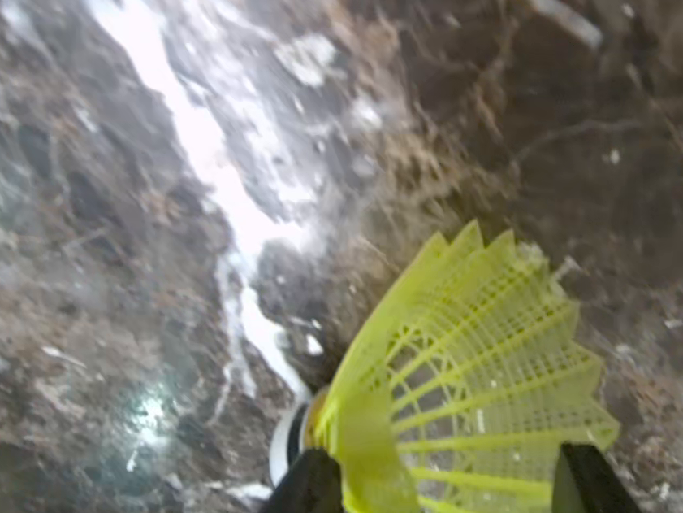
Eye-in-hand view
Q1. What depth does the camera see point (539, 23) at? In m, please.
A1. 0.089 m from the camera.

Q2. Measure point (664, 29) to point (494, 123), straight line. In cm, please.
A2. Just about 3.5 cm.

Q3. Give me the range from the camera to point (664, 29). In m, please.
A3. It's roughly 0.086 m from the lens.

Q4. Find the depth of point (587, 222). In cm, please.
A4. The depth is 11.3 cm.

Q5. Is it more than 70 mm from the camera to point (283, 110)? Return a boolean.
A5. True

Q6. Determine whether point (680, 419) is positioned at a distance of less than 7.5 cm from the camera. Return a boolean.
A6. False

